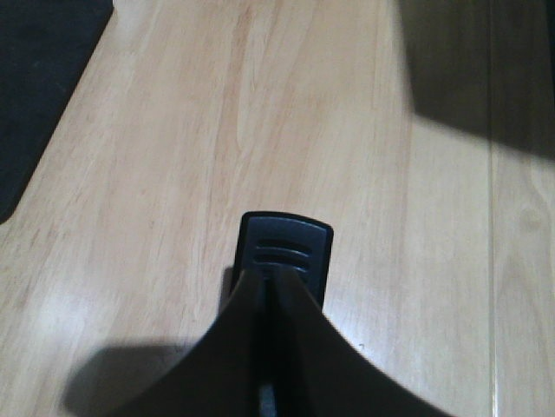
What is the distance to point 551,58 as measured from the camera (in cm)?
26.2

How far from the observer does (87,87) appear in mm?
254

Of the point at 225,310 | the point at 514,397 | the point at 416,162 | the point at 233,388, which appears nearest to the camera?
the point at 233,388

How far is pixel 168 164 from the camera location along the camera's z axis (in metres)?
0.23

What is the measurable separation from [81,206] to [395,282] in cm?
16.4

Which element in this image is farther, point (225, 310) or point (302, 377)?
point (225, 310)

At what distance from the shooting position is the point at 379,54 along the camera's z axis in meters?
0.27

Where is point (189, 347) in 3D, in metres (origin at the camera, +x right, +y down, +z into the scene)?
(-0.035, 0.072, 0.200)

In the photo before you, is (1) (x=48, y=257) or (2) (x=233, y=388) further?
(1) (x=48, y=257)

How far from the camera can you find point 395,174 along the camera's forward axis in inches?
9.27

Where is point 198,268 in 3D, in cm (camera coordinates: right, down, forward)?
(-3.3, 3.8, 21.4)

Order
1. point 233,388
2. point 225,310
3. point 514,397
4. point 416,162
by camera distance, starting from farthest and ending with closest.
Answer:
point 416,162, point 514,397, point 225,310, point 233,388

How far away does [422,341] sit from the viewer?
20.4 centimetres

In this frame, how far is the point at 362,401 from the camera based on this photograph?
61 millimetres

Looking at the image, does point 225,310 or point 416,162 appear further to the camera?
point 416,162

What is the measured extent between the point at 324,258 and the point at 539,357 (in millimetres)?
135

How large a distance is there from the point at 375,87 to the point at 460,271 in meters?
0.11

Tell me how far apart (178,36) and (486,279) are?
221mm

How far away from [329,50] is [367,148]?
69 millimetres

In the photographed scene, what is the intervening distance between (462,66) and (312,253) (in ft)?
0.61

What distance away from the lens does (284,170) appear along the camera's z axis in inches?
9.25

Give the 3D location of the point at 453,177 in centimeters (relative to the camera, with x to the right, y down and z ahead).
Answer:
(10.2, -0.8, 23.5)

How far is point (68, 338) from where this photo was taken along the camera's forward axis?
0.20m
